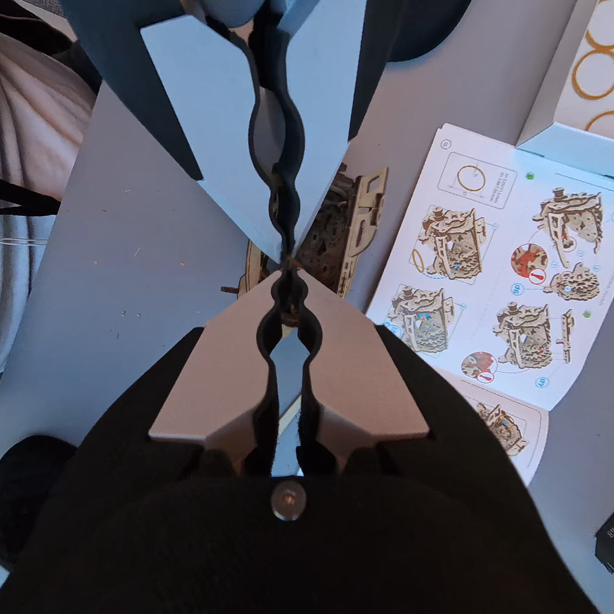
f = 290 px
The camera depth at point [188, 388] is 7.5 cm.
Measured from the camera, point [551, 416] is 21.6 cm away.
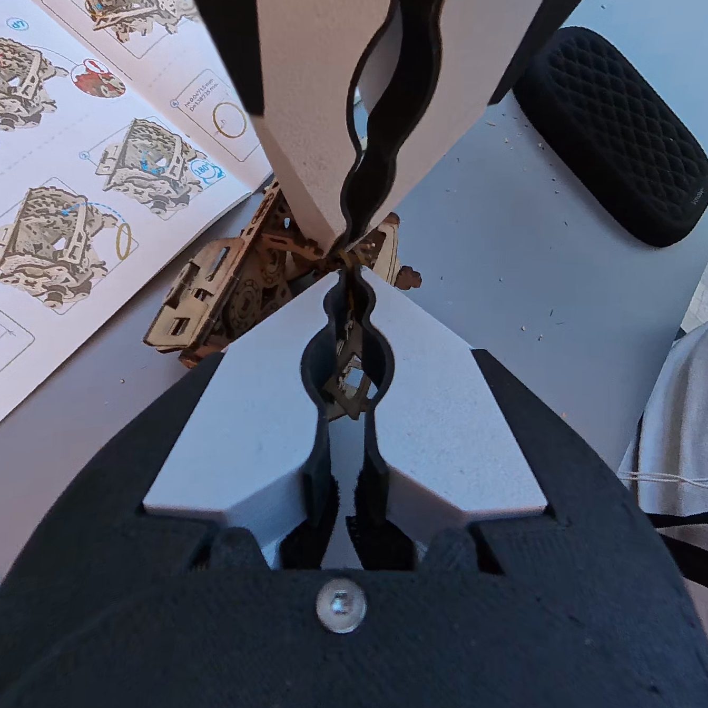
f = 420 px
The camera depth at point [285, 111] is 8.3 cm.
Measured from the camera, point [411, 330] is 10.2 cm away.
